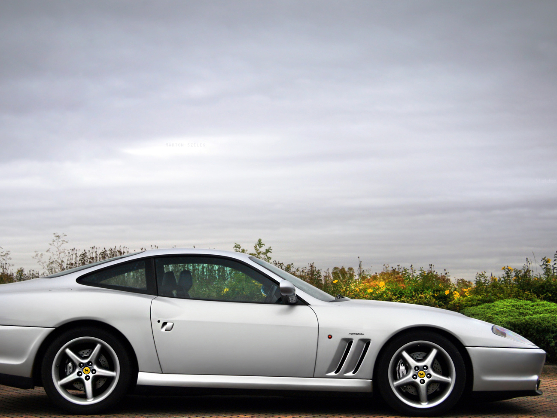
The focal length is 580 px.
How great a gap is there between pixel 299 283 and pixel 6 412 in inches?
127

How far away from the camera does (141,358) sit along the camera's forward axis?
17.6 feet

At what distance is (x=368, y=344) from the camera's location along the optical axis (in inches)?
214

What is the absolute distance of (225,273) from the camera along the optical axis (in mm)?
5789

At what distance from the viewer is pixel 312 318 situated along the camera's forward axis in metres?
5.45

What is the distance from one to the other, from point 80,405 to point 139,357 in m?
0.74

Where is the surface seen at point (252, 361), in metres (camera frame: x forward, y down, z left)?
(5.35, 1.43, 0.24)

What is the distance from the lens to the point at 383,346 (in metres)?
5.47

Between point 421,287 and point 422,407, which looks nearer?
point 422,407

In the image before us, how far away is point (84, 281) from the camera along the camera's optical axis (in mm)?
5752

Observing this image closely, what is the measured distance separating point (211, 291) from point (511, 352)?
9.58 feet

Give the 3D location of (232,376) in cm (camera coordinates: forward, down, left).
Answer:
(536, 157, 43)

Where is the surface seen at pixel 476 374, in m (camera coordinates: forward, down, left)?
(5.48, 1.57, -1.87)

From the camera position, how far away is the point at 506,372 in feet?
18.1

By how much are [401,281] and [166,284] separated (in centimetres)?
1028

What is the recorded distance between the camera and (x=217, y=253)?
5948 millimetres

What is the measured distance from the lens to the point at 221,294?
563cm

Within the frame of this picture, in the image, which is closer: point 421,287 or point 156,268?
point 156,268

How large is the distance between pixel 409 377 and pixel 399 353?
237 millimetres

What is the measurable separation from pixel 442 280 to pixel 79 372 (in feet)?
33.8

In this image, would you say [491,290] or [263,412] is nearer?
[263,412]
